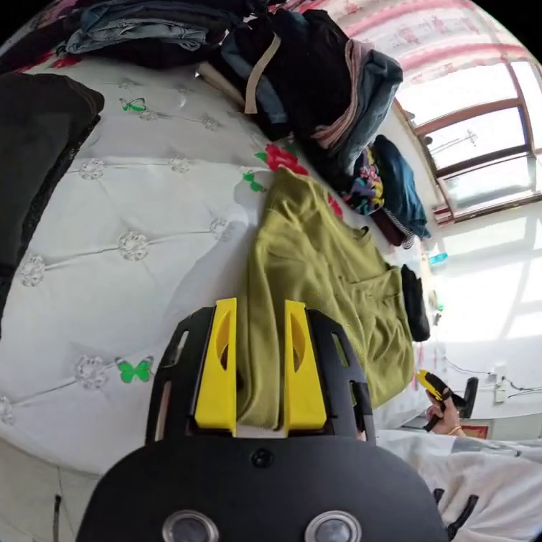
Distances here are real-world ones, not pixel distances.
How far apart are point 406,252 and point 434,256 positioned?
1.17 metres

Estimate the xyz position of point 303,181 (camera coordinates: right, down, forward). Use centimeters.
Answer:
(5.7, -16.0, 34.2)

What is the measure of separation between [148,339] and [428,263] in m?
2.23

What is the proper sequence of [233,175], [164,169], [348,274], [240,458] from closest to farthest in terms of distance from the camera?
[240,458] < [164,169] < [233,175] < [348,274]

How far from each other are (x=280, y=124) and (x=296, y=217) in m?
0.24

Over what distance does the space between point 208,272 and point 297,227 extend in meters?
0.17

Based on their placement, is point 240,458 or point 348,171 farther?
point 348,171

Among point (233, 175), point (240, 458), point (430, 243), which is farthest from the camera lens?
point (430, 243)

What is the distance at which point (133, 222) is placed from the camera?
0.640ft

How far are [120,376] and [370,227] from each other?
2.543 ft

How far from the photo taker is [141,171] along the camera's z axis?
0.705ft

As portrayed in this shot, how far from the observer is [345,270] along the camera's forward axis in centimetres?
41.6

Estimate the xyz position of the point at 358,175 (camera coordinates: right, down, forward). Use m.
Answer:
(0.252, -0.284, 0.532)

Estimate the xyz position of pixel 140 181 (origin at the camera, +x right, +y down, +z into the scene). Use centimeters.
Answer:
(-16.0, -11.8, 21.1)

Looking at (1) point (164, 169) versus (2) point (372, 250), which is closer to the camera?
(1) point (164, 169)

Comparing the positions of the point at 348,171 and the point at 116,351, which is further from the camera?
the point at 348,171

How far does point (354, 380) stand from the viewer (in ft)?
0.23

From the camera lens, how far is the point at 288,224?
31.9 centimetres

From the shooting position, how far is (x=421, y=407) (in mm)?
772

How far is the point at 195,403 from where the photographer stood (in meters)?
0.06

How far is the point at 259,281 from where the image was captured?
0.25 metres

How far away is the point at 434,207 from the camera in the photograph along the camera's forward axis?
181.2 cm

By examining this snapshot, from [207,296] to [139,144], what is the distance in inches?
9.33
